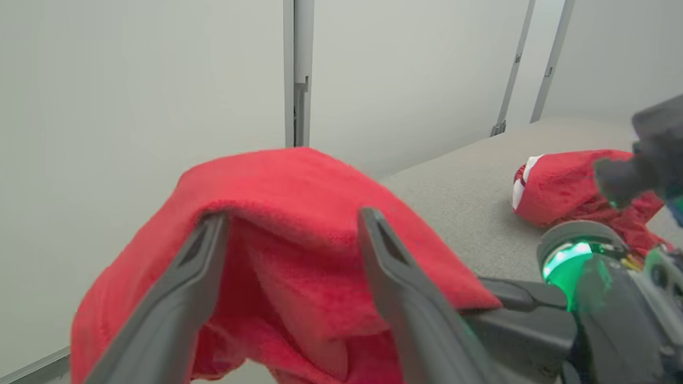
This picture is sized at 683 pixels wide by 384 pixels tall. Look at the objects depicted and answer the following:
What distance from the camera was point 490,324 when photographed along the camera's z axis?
0.13 m

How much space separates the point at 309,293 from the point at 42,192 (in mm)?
580

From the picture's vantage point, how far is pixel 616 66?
1249 millimetres

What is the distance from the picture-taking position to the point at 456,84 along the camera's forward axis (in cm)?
120.4

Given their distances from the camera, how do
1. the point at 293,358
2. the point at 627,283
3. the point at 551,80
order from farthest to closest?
1. the point at 551,80
2. the point at 627,283
3. the point at 293,358

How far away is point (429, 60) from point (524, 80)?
648 millimetres

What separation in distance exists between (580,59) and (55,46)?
5.152 ft

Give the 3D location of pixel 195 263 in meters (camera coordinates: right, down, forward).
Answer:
(-0.036, 0.018, 0.081)

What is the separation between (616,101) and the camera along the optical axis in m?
1.28

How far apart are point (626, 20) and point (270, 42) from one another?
4.007ft

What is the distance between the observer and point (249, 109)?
2.258 ft

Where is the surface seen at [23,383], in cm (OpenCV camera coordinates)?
(-62.0, 37.8, 58.2)

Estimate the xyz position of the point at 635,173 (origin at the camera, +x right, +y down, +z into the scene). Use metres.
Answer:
(0.086, -0.005, 0.107)

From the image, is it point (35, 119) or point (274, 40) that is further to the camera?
point (274, 40)

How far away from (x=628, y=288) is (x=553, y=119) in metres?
1.16

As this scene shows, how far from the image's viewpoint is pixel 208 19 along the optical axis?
0.56 meters

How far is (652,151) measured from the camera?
101mm

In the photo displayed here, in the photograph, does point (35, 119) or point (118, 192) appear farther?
point (118, 192)

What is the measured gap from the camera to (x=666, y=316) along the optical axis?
0.11m

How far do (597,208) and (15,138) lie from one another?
0.78 meters

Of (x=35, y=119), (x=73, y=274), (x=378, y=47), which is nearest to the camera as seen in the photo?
(x=35, y=119)

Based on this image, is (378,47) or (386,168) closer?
(378,47)

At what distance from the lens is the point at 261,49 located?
2.163 feet
